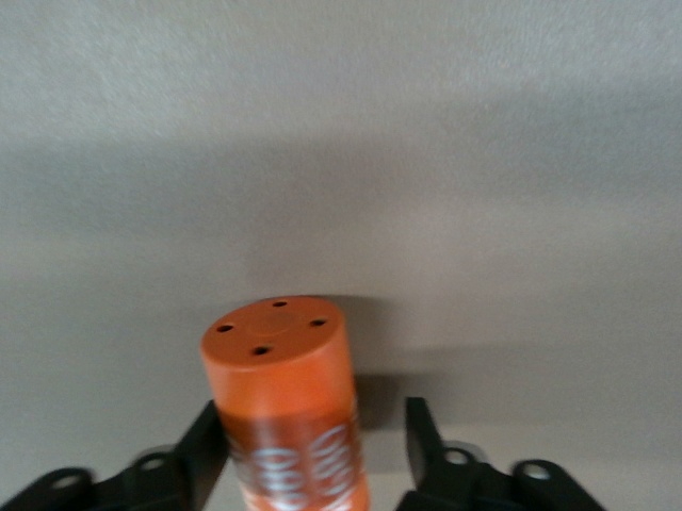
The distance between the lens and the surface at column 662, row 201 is 12.6 centimeters.
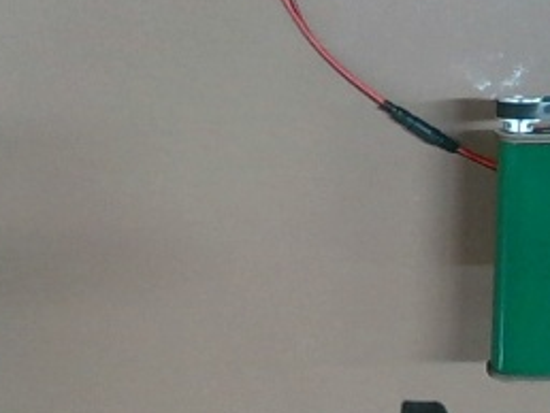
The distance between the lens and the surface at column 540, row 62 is 56.5 centimeters.
